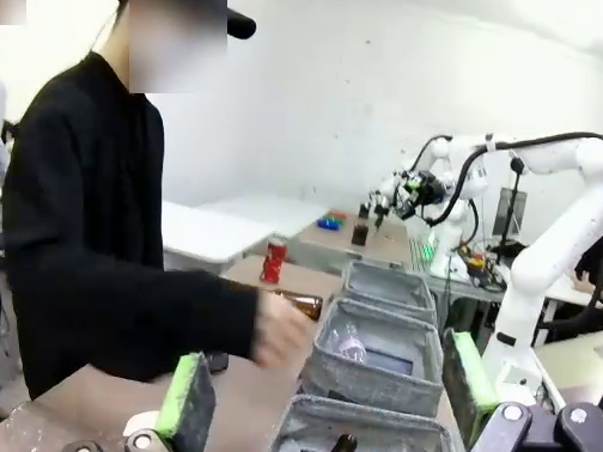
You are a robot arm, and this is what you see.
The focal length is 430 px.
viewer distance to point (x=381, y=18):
3.441 meters
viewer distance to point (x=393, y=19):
3.419 meters
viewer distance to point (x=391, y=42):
3.468 meters
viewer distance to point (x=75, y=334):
0.451 meters
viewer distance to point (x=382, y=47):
3.498 meters
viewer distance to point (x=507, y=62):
3.253 meters
